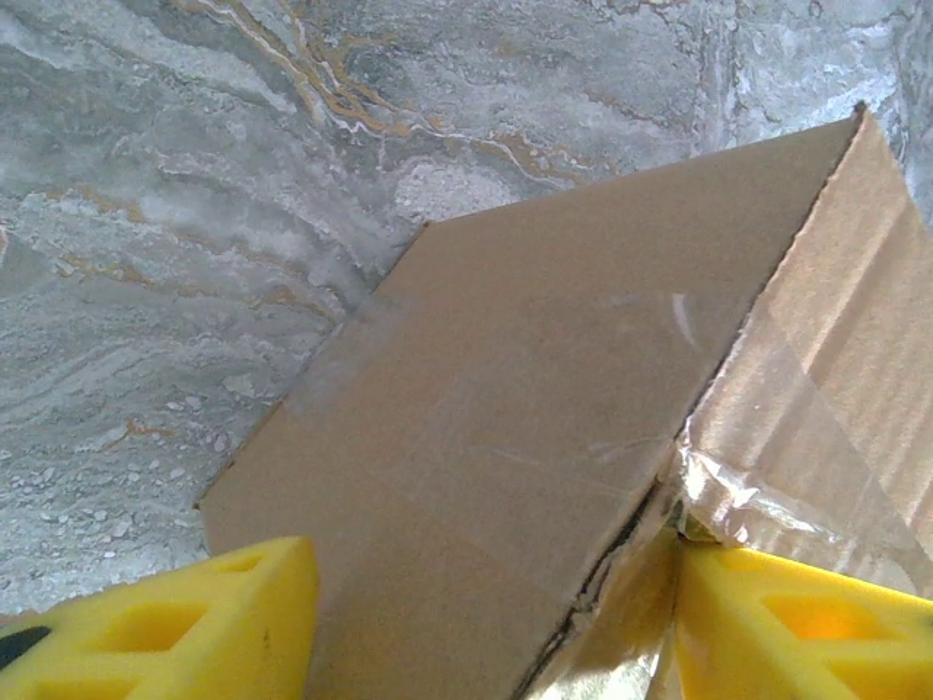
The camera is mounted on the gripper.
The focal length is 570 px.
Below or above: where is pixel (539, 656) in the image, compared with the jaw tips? In the image, pixel (539, 656) is below the jaw tips.
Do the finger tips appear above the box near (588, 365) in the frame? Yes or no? No.
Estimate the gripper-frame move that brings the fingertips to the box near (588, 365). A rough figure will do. Move the gripper 2 centimetres to the right, 3 centimetres up and 2 centimetres forward.
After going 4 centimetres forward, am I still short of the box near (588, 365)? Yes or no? No.
